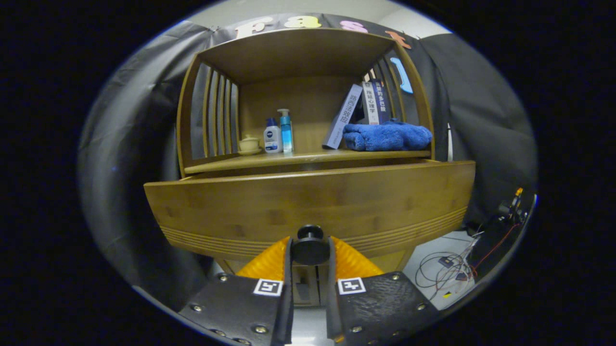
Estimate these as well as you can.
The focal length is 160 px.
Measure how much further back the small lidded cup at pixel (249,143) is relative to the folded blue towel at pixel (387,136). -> ~238 mm
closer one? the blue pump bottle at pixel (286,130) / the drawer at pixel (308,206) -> The drawer
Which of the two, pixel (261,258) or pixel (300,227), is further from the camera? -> Pixel (300,227)
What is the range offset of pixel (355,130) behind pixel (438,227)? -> ~141 mm
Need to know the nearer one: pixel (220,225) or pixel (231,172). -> Pixel (220,225)
